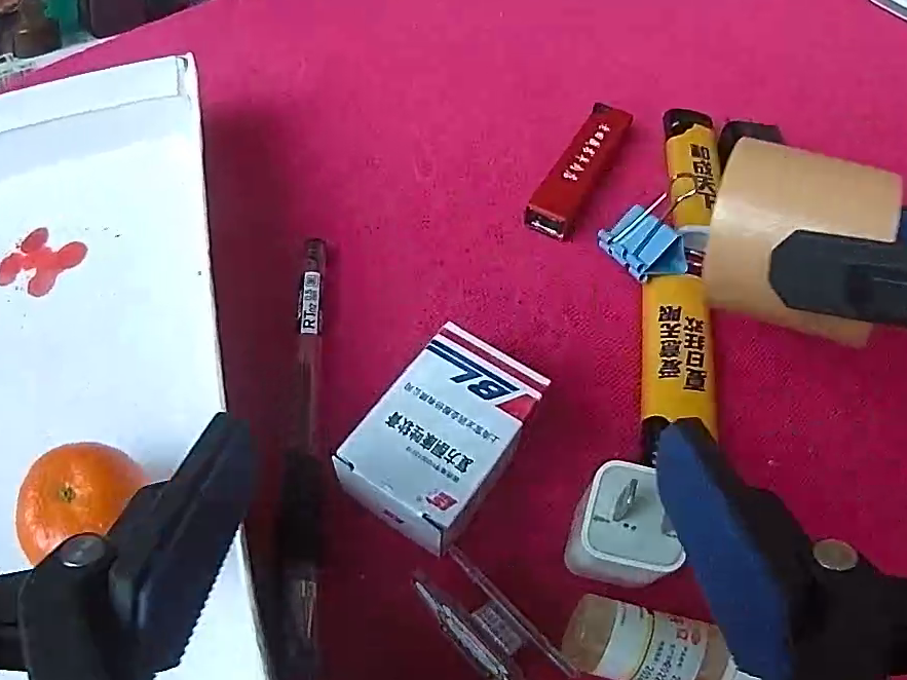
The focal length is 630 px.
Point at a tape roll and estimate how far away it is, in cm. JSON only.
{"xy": [773, 188], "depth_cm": 14.1}
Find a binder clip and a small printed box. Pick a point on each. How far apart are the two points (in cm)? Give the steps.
Binder clip: pixel (643, 243), depth ≈ 21.0 cm
Small printed box: pixel (438, 439), depth ≈ 14.5 cm
Offset in the image plane ≈ 8.4 cm
Depth offset = 21.0 − 14.5 = 6.5 cm
Total distance = √(offset in the image plane² + depth offset²) = √(8.4² + 6.5²) = 10.6 cm
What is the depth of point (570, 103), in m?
0.289
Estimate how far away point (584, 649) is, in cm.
12.7
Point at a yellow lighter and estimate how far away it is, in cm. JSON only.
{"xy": [677, 341], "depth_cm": 18.9}
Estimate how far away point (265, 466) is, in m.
0.168
